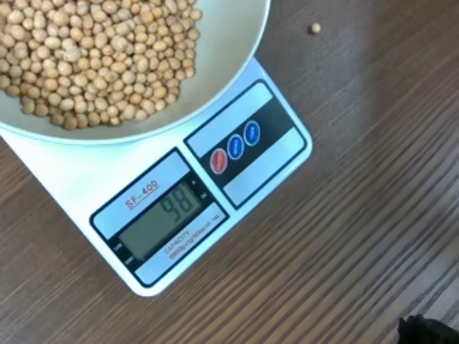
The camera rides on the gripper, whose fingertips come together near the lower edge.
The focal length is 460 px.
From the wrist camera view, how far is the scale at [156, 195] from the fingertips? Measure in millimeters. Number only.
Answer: 179
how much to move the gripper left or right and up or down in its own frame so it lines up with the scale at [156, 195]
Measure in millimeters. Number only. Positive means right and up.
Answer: -25, -57
